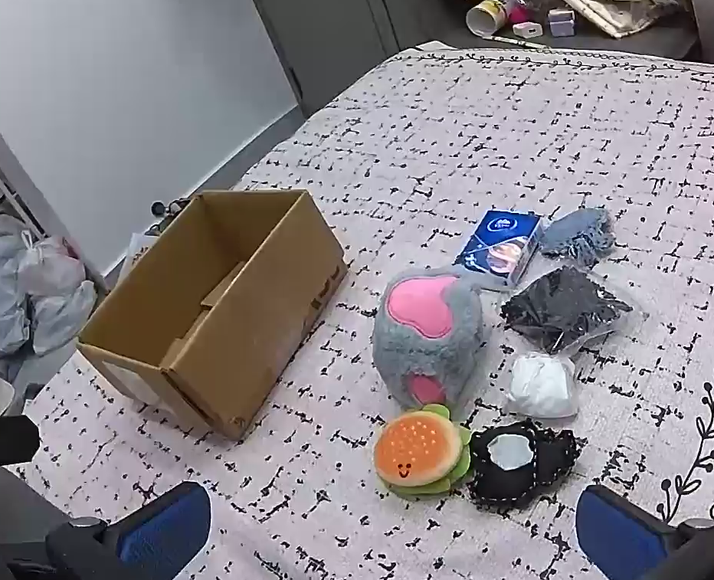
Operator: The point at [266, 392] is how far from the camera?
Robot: Approximately 44.9 cm.
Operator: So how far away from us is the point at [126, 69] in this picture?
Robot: It's roughly 143.8 cm from the lens.
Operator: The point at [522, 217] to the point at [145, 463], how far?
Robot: ~37.4 cm
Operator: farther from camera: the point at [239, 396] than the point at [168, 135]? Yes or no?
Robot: No.
